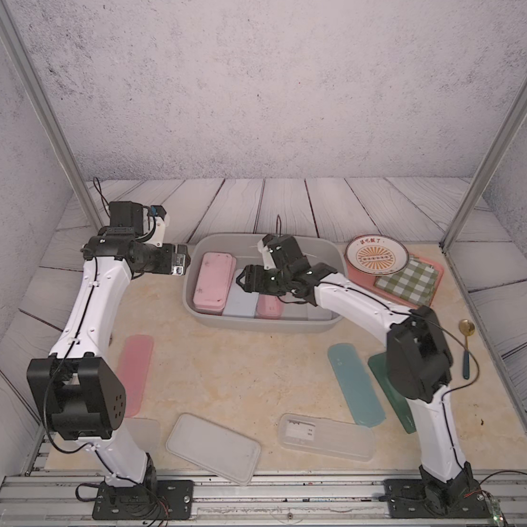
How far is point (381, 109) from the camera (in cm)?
92.3
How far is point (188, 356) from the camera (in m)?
0.968
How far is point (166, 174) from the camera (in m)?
1.067
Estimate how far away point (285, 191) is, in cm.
111.1
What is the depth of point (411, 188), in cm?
111.0
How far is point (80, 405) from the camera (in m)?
0.477
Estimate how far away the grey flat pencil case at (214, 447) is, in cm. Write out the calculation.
Actual size ≈ 20.9 cm
Endpoints: (171, 429), (256, 465)
Size in pixels = √((256 - 171)² + (465 - 429)²) = 92 px
Focal length ≈ 360 px
Depth = focal length × actual size / size in pixels = 360 × 20.9 / 92 = 81.8 cm
